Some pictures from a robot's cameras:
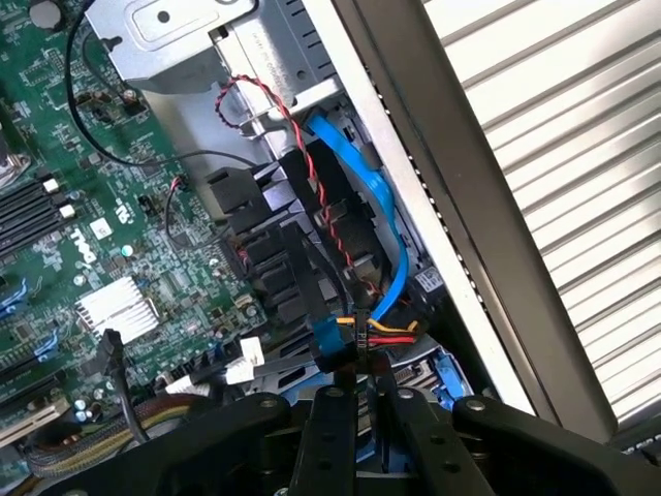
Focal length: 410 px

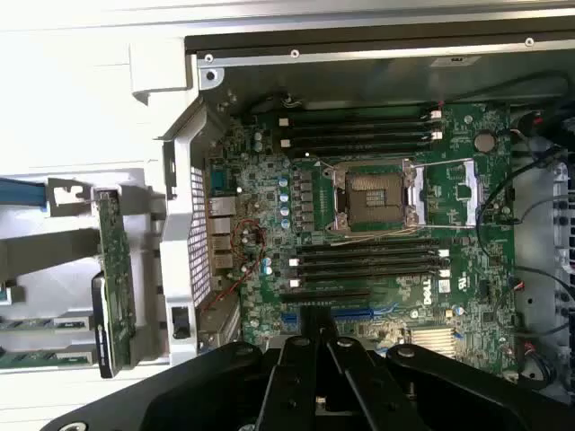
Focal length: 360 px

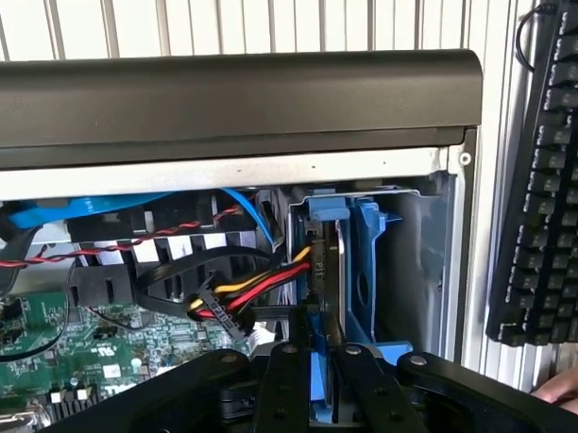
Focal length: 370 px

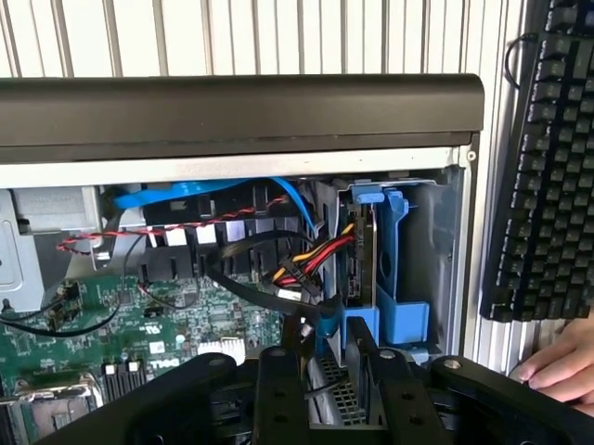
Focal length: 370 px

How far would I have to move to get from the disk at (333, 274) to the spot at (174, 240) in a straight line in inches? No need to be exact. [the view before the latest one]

Roughly 4 inches

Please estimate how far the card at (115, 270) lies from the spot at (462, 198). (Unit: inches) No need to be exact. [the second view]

Roughly 14 inches

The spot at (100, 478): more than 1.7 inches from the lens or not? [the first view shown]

Yes

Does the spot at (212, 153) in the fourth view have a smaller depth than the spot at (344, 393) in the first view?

No

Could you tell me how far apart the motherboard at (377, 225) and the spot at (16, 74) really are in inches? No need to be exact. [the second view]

Roughly 16 inches

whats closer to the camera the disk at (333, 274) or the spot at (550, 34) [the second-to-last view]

The disk at (333, 274)

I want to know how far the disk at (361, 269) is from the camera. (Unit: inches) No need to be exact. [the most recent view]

Roughly 9 inches

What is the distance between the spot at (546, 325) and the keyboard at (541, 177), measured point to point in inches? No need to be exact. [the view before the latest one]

Roughly 5 inches

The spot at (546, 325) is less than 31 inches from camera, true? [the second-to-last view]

Yes

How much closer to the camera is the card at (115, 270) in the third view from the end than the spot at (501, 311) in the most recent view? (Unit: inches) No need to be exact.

3 inches

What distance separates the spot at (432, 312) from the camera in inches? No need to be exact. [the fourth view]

Roughly 9 inches

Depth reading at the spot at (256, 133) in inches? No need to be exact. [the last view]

Roughly 7 inches

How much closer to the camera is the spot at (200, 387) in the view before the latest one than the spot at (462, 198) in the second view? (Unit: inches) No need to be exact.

11 inches

